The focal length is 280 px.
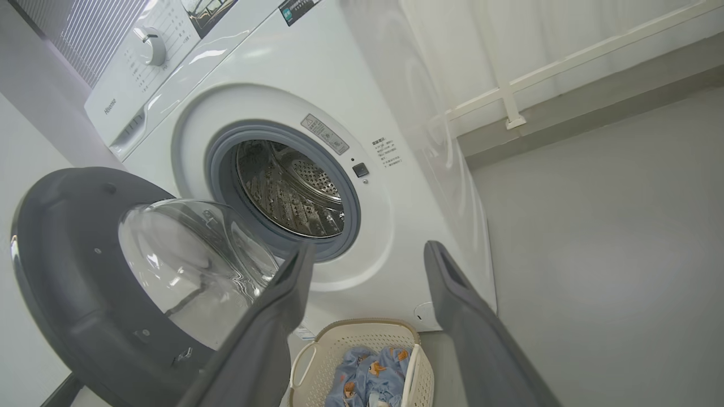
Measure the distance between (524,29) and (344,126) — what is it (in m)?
1.06

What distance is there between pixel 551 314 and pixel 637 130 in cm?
75.4

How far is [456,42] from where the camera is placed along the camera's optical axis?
1.10 meters

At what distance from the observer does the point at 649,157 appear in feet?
2.48

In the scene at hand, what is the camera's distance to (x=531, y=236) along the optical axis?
2.538 feet

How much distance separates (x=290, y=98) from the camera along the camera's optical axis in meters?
0.42

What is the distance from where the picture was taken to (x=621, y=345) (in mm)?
473

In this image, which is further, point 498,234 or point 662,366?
point 498,234

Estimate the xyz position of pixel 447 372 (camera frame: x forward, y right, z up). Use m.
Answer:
(0.601, 0.191, -0.320)

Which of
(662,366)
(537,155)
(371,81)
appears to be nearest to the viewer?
(371,81)

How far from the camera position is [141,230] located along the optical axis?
36.5 cm

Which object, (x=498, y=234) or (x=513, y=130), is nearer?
(x=498, y=234)

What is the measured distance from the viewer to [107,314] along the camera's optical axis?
25.6 centimetres

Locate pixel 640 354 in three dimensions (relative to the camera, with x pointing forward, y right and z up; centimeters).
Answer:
(44.8, 47.9, -22.0)

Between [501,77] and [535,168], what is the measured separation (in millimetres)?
396

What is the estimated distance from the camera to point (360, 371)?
0.64m

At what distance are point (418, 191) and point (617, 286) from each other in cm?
48.7

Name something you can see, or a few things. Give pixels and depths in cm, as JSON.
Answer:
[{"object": "pale wall", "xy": [509, 34], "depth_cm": 104.1}]
